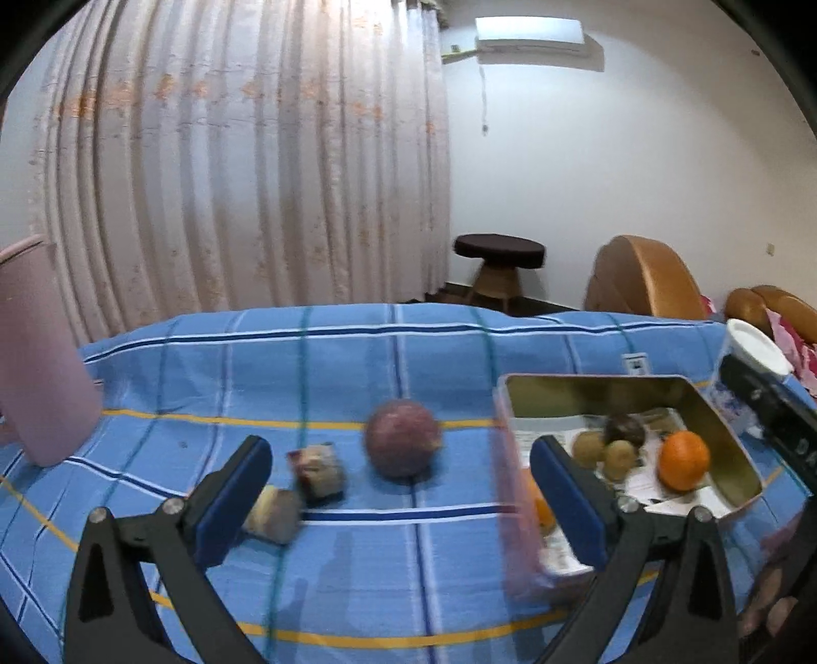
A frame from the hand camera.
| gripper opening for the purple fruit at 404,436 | 4.7 centimeters |
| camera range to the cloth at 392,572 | 13.6 centimeters |
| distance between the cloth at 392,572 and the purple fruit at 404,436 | 8.0 centimeters |
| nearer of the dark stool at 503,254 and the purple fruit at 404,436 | The purple fruit |
